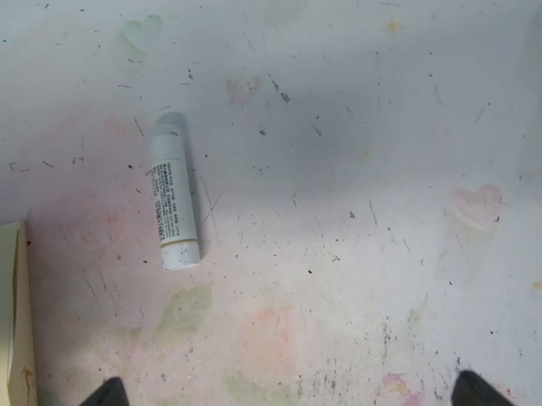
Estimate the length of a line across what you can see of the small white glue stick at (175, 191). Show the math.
Real size ≈ 2.6 cm
Edge pixels: (153, 194), (191, 189)
Apparent size = √((191 − 153)² + (194 − 189)²) = 38 px
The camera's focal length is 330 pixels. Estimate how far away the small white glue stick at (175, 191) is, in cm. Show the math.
Depth = focal length × real size / apparent size = 330 × 2.6 / 38 = 22.6 cm
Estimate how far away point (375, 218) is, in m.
0.242
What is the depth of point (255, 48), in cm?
27.3
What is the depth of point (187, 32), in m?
0.281
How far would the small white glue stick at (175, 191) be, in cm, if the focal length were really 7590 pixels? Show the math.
Depth = focal length × real size / apparent size = 7590 × 2.6 / 38 = 519.3 cm
